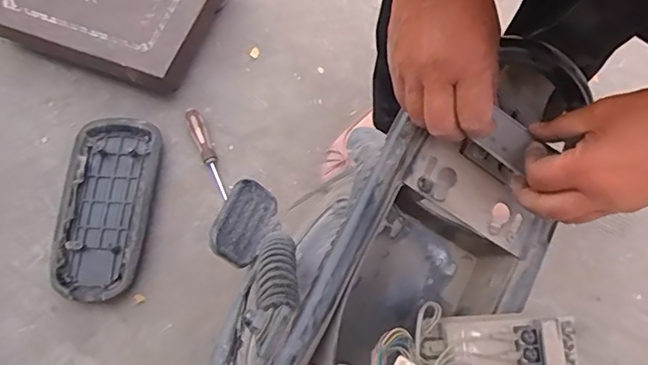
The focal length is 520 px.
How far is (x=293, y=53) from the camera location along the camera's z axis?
1071mm

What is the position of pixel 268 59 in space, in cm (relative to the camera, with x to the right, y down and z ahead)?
(-11.3, -25.0, 106.6)

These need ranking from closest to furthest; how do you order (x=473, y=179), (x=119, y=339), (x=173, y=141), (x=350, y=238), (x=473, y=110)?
(x=473, y=110), (x=350, y=238), (x=473, y=179), (x=119, y=339), (x=173, y=141)

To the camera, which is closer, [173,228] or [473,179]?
[473,179]

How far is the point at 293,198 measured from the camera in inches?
36.92

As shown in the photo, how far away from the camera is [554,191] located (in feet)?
1.196

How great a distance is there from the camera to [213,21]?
3.491 ft

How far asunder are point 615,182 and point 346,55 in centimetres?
79.5

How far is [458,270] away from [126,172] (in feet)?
2.209

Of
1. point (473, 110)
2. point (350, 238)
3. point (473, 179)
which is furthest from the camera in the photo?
point (473, 179)

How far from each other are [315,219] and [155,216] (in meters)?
0.307

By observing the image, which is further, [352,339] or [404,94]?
[352,339]

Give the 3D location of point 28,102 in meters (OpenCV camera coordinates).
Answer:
(-0.574, -0.156, 1.016)

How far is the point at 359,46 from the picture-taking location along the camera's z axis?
1.079 meters

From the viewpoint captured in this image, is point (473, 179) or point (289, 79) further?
point (289, 79)

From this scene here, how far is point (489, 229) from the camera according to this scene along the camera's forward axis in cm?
43.8

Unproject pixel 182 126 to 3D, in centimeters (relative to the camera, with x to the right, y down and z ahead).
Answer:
(-27.0, -10.6, 99.8)

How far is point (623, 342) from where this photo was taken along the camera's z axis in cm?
86.6

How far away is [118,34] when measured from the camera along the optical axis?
0.971 metres

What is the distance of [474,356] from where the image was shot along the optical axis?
0.386 metres

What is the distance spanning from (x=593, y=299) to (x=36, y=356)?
36.66 inches

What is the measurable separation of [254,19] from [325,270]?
82.6 centimetres

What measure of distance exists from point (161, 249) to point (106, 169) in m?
0.180
